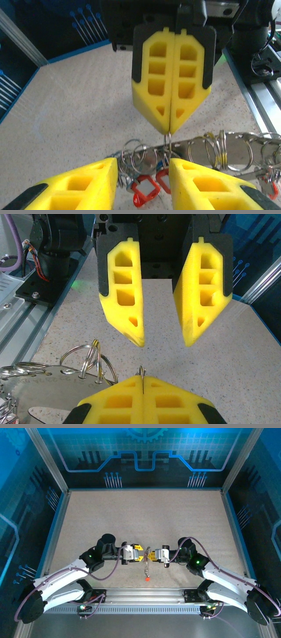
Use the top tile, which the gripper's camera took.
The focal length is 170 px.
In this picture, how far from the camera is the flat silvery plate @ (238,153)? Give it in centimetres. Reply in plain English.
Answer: The estimated depth of the flat silvery plate @ (238,153) from the camera is 11.5 cm.
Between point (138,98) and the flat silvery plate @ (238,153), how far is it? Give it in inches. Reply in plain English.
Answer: distance from the flat silvery plate @ (238,153) to point (138,98) is roughly 3.1 in
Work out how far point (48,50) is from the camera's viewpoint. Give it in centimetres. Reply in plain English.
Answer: Point (48,50) has a depth from the camera of 77.1 cm.
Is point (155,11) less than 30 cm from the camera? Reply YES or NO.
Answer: YES
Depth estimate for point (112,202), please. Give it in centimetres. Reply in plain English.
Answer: The distance between the lens and point (112,202) is 8.2 cm.
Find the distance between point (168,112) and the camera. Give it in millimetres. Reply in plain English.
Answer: The distance between the lens and point (168,112) is 105 mm.
